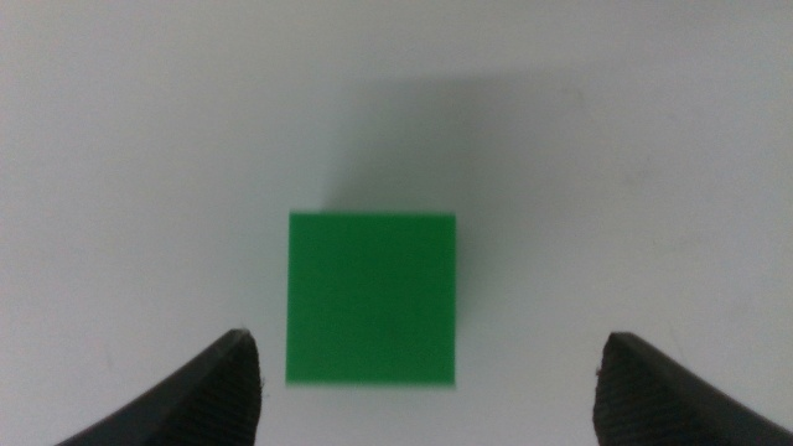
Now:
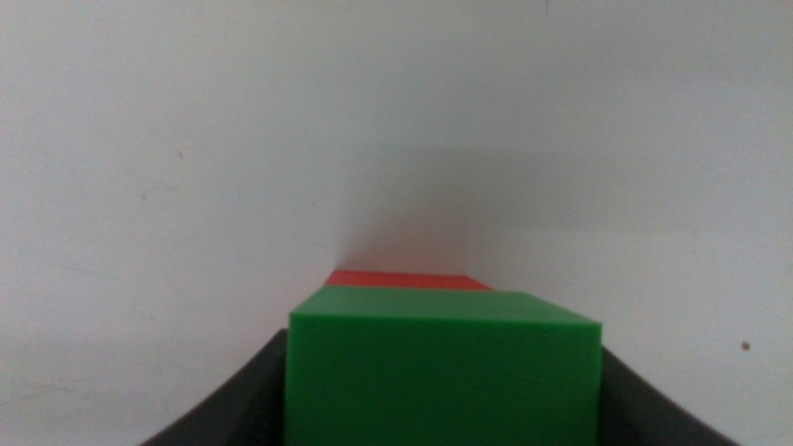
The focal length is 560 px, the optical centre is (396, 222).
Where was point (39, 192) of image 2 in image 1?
out of view
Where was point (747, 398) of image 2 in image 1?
out of view
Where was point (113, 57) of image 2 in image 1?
out of view
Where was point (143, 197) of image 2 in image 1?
out of view
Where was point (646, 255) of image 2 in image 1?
out of view
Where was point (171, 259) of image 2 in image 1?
out of view
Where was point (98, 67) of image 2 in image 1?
out of view
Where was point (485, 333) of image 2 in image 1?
moved
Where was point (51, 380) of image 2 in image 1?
out of view
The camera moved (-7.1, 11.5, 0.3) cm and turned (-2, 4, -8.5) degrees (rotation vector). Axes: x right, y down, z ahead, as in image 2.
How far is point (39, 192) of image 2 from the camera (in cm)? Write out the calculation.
Same point in image 1: out of view, so can't triangulate
Depth ≈ 19.5 cm
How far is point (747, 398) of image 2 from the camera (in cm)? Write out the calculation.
Same point in image 1: out of view, so can't triangulate
Depth ≈ 20.8 cm
